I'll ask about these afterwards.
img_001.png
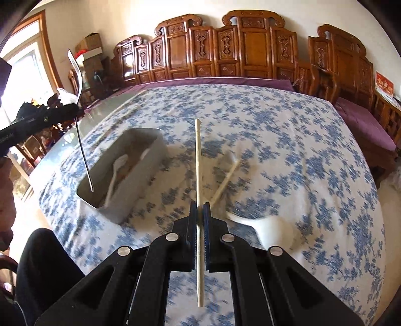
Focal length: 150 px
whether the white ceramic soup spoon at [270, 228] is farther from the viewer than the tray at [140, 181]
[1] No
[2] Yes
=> [1] No
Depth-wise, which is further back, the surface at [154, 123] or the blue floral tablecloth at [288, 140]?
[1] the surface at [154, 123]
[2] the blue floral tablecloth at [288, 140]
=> [1] the surface at [154, 123]
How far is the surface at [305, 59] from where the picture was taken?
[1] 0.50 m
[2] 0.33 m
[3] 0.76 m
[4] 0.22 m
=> [3] 0.76 m
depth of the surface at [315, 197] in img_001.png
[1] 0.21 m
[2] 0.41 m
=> [1] 0.21 m
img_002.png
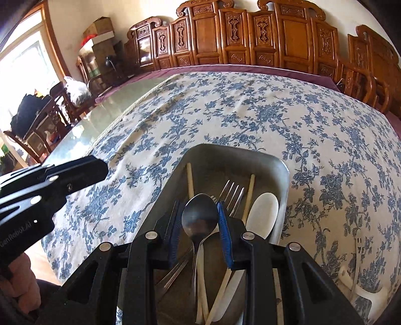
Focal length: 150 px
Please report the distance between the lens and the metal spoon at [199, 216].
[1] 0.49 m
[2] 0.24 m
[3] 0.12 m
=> [3] 0.12 m
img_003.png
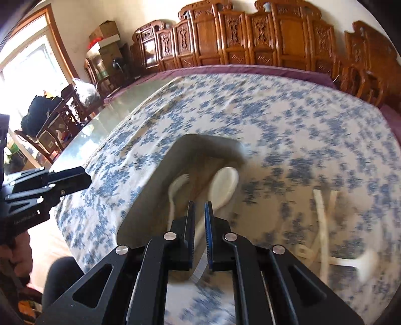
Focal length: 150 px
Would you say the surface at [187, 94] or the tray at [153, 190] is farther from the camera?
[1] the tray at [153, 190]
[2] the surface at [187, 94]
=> [2] the surface at [187, 94]
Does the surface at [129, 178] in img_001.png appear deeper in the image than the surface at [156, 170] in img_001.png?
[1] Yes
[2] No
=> [2] No
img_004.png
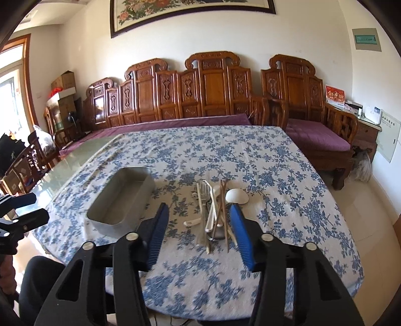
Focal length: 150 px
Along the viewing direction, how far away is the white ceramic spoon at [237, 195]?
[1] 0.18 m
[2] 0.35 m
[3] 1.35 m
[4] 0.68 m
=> [2] 0.35 m
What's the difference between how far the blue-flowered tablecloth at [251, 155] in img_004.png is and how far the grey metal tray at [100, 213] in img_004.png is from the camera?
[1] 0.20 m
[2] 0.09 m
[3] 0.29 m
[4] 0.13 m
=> [1] 0.20 m
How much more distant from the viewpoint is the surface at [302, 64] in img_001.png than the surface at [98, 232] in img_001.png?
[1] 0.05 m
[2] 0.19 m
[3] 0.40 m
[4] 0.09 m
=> [3] 0.40 m
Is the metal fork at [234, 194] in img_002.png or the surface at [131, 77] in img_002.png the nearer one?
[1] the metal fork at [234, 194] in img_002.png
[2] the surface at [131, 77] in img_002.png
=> [1] the metal fork at [234, 194] in img_002.png
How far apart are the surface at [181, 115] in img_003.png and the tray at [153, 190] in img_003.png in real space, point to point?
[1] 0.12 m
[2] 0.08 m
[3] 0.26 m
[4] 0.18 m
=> [3] 0.26 m
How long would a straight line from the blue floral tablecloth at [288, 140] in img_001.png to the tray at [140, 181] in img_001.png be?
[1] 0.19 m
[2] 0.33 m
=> [2] 0.33 m
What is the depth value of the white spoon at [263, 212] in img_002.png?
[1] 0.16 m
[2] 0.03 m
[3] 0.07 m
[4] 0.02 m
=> [1] 0.16 m
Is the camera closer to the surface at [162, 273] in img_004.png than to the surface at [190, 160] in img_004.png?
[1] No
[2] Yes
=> [2] Yes
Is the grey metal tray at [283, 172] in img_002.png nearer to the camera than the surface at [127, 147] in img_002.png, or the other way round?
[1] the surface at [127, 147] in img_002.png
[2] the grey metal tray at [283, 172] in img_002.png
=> [2] the grey metal tray at [283, 172] in img_002.png
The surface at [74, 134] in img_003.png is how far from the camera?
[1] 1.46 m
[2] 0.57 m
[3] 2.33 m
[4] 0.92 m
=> [4] 0.92 m
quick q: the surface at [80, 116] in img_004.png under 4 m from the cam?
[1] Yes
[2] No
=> [1] Yes
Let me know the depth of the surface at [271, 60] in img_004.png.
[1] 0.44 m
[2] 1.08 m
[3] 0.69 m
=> [2] 1.08 m
